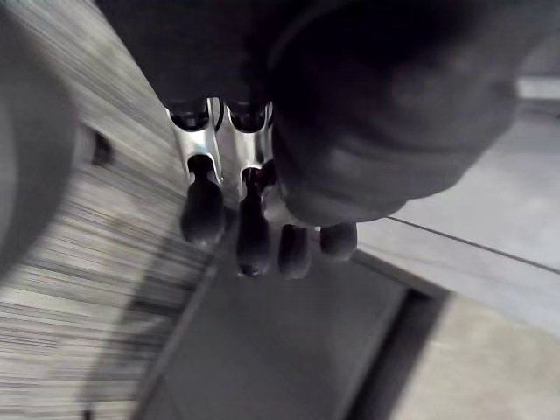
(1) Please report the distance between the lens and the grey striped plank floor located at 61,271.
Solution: Roughly 52.0 centimeters from the viewpoint.
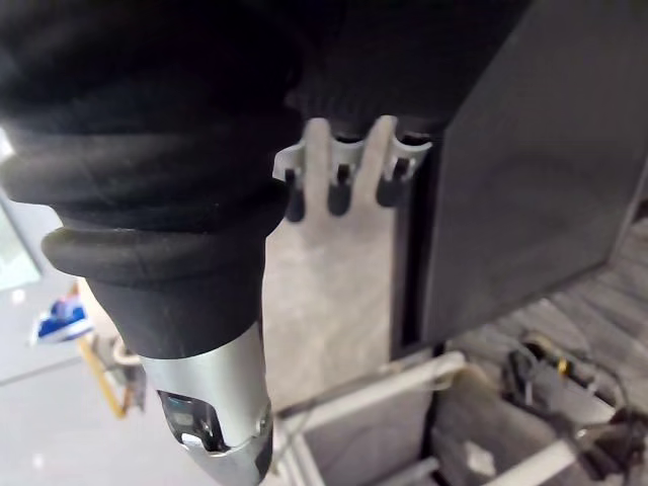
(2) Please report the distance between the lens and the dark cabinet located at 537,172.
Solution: Roughly 31.5 centimeters from the viewpoint.
